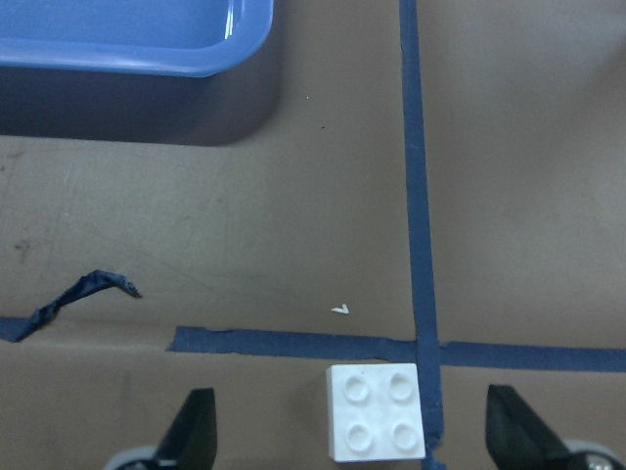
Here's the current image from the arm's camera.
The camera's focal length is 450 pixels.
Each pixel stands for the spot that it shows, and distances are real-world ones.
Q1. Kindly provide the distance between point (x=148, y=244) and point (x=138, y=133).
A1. 6 cm

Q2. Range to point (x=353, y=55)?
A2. 25 cm

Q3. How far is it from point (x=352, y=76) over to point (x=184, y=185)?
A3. 11 cm

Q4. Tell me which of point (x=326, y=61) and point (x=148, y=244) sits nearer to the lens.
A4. Point (x=148, y=244)

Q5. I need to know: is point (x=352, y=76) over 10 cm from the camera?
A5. Yep

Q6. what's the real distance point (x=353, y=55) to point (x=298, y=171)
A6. 8 cm

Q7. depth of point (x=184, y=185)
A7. 21 cm

